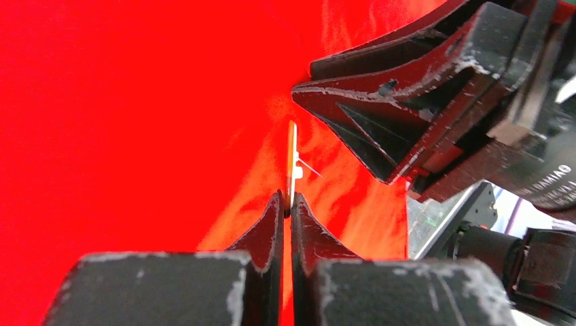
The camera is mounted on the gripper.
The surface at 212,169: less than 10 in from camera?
yes
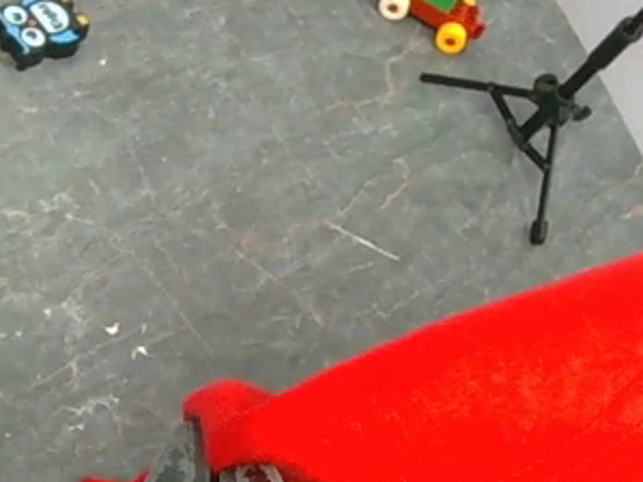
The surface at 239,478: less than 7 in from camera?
yes
